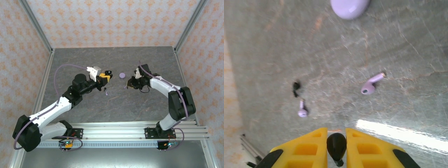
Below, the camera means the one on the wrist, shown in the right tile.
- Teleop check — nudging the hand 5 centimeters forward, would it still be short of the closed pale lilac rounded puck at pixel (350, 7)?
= yes
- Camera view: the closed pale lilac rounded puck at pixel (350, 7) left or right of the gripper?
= right
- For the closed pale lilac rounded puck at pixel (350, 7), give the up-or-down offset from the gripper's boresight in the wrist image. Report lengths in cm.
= 8.2 up
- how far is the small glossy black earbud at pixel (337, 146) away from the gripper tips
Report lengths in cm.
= 1.4
